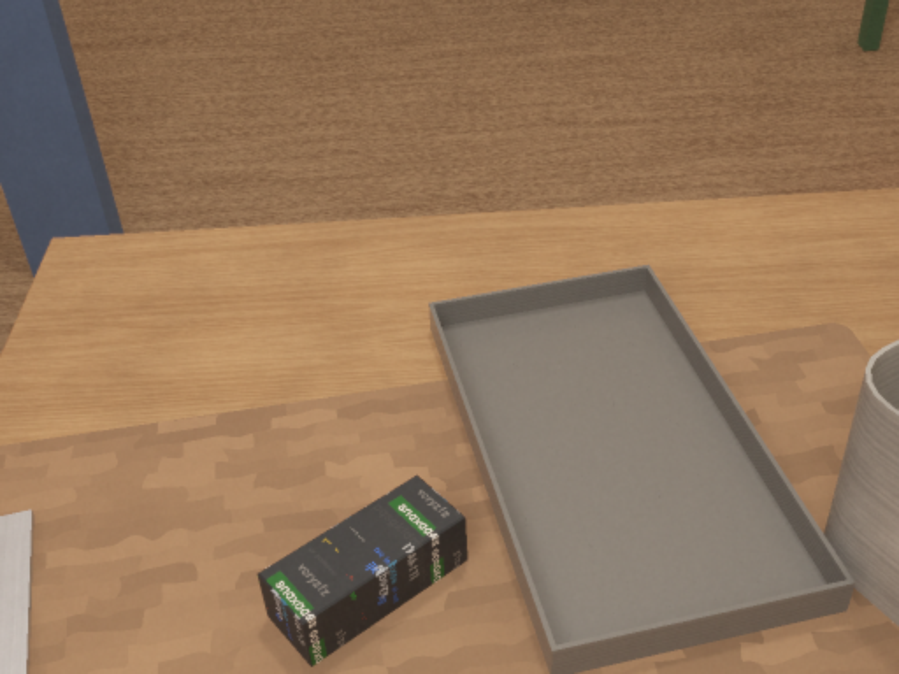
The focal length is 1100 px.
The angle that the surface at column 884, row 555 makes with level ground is 90°.
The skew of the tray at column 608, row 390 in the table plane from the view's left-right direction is 77°.
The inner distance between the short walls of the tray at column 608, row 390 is 22 centimetres.
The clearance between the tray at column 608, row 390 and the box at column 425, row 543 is 2 centimetres.
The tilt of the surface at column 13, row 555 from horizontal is 0°.
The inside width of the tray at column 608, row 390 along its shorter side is 12 centimetres.
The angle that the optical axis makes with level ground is 39°.
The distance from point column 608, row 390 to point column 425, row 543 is 15 centimetres.
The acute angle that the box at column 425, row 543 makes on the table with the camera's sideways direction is 39°.
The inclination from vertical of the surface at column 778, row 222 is 90°.
